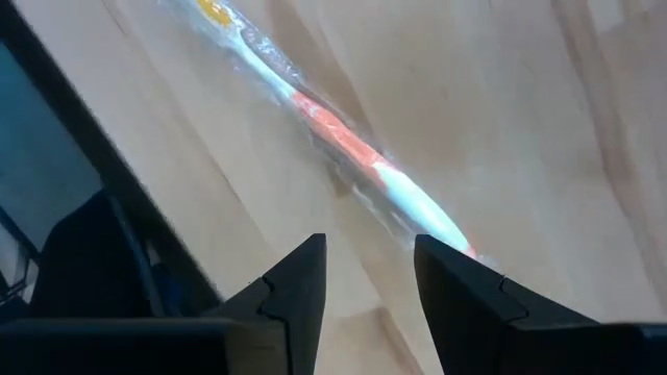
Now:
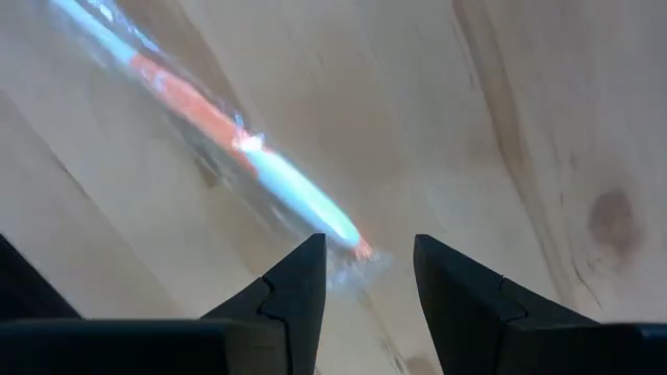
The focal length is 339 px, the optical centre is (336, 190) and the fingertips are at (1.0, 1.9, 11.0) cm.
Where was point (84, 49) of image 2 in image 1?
[258, 89]
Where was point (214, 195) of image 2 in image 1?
[343, 202]
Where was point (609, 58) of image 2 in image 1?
out of view
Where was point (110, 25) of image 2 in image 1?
[279, 71]
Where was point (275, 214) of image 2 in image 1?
[397, 220]
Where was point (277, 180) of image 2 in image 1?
[404, 197]
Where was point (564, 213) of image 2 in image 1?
out of view
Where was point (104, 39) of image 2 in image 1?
[275, 82]
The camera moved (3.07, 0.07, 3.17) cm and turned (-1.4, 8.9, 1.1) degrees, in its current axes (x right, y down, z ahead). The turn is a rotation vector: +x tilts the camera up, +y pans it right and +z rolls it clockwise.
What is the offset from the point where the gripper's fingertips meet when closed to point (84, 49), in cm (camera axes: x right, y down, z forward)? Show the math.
In image 1: (258, 89)
Lens distortion: small
Corrected for the turn = (258, 89) rotated by (1.4, -8.9, -1.1) degrees = (197, 77)
Disparity in x = 197 - 84 = 113 px
Pixels from centre = 197 - 336 = -139 px
Depth = (focal length * move right - pixels from centre * move ahead) / disparity = (339 * 3.07 - (-139) * 3.17) / 113 = (1040.73 - (-440.63)) / 113 = 1481.36 / 113 = 13.1 cm
Right of the camera: about -9.9 cm
Down from the camera: about -5.6 cm
Offset = (right, down, depth) - fingertips = (-9.9, -5.6, 13.1) - (1.0, 1.9, 11.0) = (-10.9, -7.5, 2.1) cm
Between the fingers? no
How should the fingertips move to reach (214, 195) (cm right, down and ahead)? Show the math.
In image 1: (343, 202)
Lens distortion: small
Corrected for the turn = (343, 202) rotated by (1.4, -8.9, -1.1) degrees = (290, 194)
Disparity in x = 290 - 214 = 76 px
Pixels from centre = 290 - 336 = -46 px
Depth = (focal length * move right - pixels from centre * move ahead) / disparity = (339 * 3.07 - (-46) * 3.17) / 76 = (1040.73 - (-145.82)) / 76 = 1186.55 / 76 = 15.6 cm
Right of the camera = (x - centre x) * depth / focal length = (214 - 336) * 15.6 / 339 = -5.6 cm
Down from the camera = (y - centre y) * depth / focal length = (195 - 190) * 15.6 / 339 = 0.2 cm
Offset = (right, down, depth) - fingertips = (-5.6, 0.2, 15.6) - (1.0, 1.9, 11.0) = (-6.6, -1.7, 4.6) cm
Between the fingers? no
